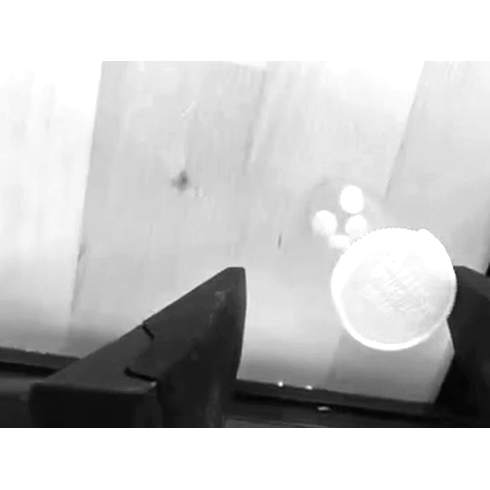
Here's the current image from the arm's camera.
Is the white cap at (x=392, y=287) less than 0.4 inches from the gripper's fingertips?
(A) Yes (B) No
B
